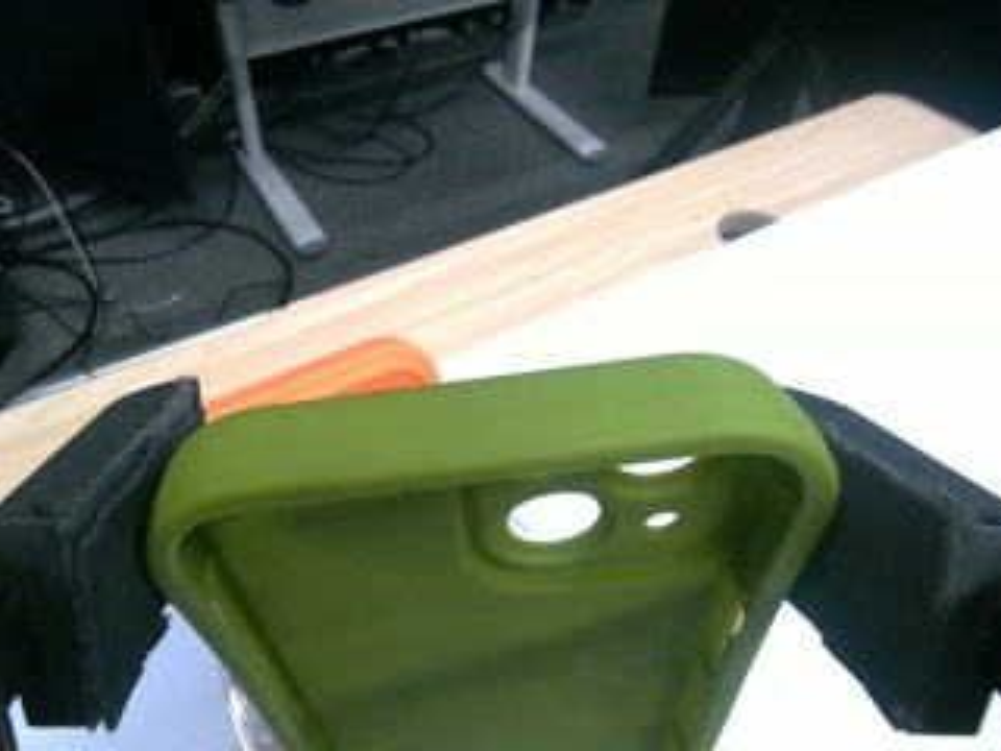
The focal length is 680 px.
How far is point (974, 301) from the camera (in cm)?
37.9
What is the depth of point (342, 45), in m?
1.926
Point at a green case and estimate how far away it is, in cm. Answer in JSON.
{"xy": [411, 630], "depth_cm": 9.6}
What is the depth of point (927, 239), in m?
0.413
